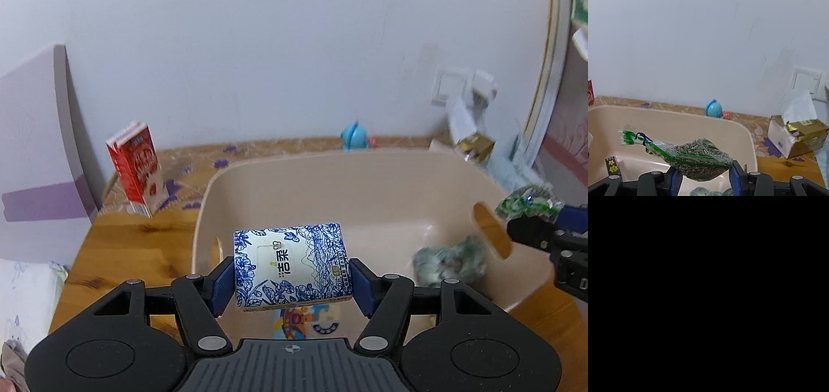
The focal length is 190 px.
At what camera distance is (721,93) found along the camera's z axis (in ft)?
1.936

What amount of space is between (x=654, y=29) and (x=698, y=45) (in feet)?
0.483

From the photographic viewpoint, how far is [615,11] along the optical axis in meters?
0.545

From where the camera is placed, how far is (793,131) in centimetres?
40.5

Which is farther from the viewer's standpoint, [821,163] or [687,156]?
[821,163]

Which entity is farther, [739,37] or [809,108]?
[739,37]

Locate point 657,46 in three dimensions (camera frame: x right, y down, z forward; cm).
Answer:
(-15.8, -16.2, 57.0)

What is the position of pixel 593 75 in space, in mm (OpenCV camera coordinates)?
(-446, -99, 653)

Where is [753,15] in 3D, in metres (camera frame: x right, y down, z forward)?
(0.123, -0.229, 0.487)

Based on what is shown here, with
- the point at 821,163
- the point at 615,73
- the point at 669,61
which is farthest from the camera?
the point at 615,73

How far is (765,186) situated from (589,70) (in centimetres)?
76.7

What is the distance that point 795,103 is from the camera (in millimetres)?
460

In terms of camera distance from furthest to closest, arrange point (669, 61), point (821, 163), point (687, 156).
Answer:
point (669, 61)
point (821, 163)
point (687, 156)

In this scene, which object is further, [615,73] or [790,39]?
[615,73]

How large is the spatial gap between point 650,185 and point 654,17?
555 millimetres

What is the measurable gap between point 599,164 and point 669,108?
0.980 feet

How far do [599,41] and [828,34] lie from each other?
2.445ft

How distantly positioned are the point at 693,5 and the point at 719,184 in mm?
464

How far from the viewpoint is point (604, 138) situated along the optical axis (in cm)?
34.9

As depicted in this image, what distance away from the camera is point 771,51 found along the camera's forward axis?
51.6 centimetres

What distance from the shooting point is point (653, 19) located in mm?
538

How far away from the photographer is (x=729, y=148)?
0.320 m

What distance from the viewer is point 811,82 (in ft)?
1.700
